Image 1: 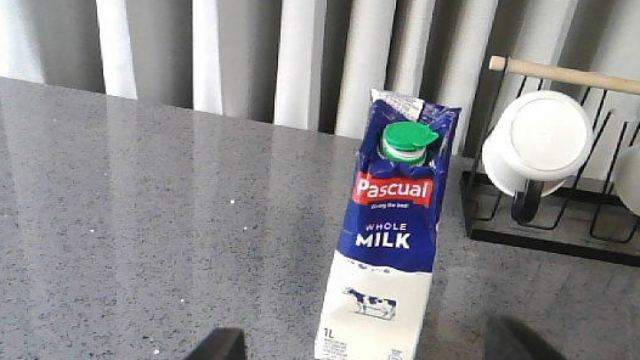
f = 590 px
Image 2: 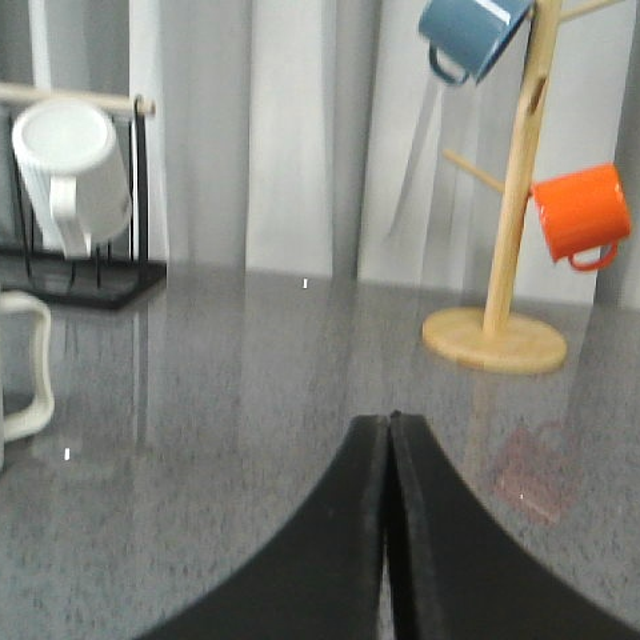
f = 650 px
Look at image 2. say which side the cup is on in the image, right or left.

left

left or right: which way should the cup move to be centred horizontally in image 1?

left

